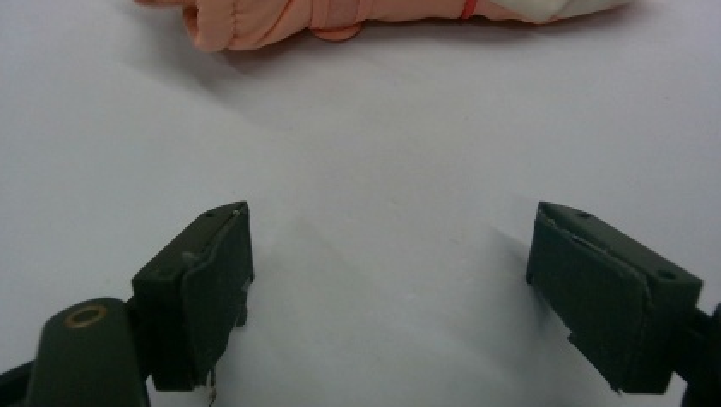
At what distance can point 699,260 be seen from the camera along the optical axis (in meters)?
0.109

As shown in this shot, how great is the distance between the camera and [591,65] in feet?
0.481

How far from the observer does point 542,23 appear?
0.477 ft

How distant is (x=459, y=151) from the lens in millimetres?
125

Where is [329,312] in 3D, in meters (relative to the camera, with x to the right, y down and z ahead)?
(-0.008, 0.029, 0.099)

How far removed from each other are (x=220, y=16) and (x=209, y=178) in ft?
0.166

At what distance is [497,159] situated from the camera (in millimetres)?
124

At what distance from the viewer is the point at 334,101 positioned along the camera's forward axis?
13.4 cm

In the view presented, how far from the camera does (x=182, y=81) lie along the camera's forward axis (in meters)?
0.139

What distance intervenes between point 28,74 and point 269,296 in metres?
0.133

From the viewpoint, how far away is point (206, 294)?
0.069 metres

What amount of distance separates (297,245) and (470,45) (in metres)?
0.107

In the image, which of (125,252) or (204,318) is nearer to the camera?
(204,318)

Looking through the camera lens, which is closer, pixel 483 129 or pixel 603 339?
pixel 603 339

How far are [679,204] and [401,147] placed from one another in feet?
0.295

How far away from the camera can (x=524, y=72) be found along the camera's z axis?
5.65 inches

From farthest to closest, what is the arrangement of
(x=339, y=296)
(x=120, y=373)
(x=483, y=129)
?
(x=483, y=129) → (x=339, y=296) → (x=120, y=373)

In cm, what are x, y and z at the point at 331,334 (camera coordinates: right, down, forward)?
(-0.8, 3.4, 9.7)

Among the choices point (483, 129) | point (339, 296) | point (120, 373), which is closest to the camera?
point (120, 373)

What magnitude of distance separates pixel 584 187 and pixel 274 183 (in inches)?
3.92

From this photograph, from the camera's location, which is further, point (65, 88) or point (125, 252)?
point (65, 88)

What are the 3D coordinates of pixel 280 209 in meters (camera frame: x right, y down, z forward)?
(-0.025, 0.002, 0.113)

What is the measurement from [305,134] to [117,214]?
0.063 meters
